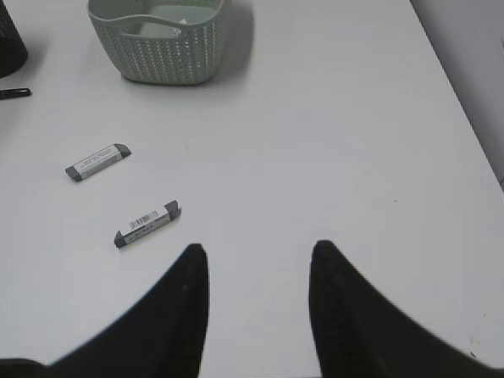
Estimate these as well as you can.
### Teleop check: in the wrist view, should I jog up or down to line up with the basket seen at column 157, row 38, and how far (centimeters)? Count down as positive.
-3.4

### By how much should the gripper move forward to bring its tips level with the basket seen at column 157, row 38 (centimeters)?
37.0

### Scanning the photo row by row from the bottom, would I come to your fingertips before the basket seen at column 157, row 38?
yes

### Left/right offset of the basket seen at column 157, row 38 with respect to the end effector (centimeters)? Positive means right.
-10.2

